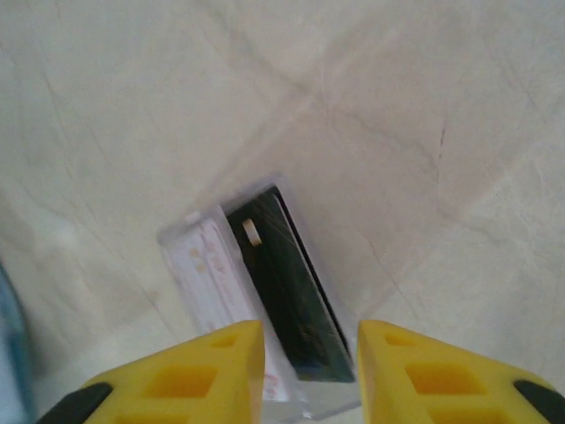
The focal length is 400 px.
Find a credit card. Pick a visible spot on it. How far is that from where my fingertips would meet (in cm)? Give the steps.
Where the fingertips would meet: pixel (310, 341), depth ≈ 9.3 cm
Credit card: pixel (263, 292), depth ≈ 18.0 cm
Ahead = object depth − fingertip depth = 18.0 − 9.3 = 8.7 cm
Right of the fingertips ≈ -2.0 cm
Down from the fingertips ≈ 1.1 cm
Total distance = √(ahead² + right² + down²) = √(8.7² + (-2.0)² + 1.1²) = 9.0 cm
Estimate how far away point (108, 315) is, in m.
0.227
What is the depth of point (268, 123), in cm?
23.4
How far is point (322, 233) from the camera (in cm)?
22.9
